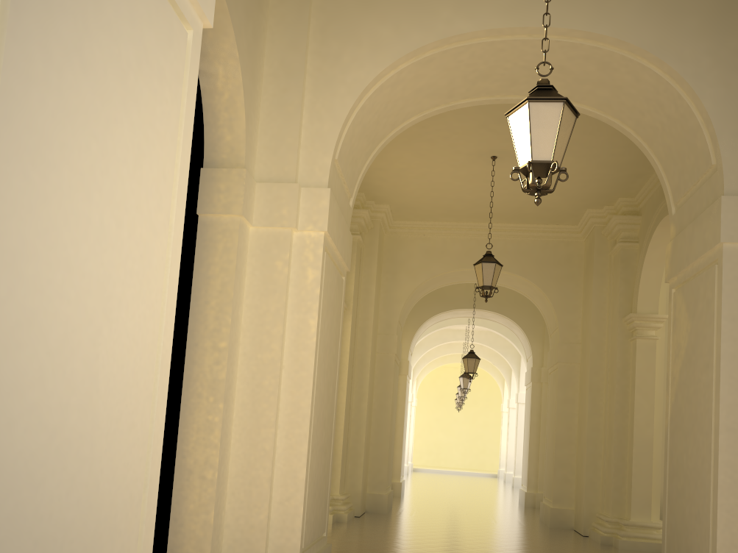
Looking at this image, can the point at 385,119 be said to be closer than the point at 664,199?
Yes

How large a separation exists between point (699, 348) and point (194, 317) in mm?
4729

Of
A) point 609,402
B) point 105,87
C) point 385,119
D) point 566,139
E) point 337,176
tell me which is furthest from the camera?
point 609,402

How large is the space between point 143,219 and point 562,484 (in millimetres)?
12658

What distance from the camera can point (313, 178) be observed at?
21.2 ft

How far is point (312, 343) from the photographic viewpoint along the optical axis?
19.9 ft

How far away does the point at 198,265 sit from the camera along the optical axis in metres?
5.95

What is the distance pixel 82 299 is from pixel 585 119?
30.4 feet

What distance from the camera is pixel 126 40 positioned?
102 inches

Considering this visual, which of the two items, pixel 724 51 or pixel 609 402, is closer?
pixel 724 51

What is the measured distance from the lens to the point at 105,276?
7.87ft

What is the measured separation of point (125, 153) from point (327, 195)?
3.85 metres

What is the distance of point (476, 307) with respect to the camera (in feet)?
62.5

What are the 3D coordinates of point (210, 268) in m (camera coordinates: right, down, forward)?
(-1.44, -0.06, 5.93)

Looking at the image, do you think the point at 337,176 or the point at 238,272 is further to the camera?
the point at 337,176

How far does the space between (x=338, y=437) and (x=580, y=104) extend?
7545mm

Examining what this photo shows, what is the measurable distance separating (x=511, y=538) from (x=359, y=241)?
655cm

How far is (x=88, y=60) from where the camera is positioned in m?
2.33

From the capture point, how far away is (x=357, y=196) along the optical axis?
1358 centimetres

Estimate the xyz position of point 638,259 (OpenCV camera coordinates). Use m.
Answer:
(5.15, -0.30, 12.54)

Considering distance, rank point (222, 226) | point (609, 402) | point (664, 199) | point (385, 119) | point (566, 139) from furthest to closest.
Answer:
point (609, 402) > point (664, 199) > point (385, 119) > point (222, 226) > point (566, 139)

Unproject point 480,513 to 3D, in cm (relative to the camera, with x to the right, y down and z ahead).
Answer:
(272, 571, 1495)

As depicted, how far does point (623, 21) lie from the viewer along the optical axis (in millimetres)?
6478
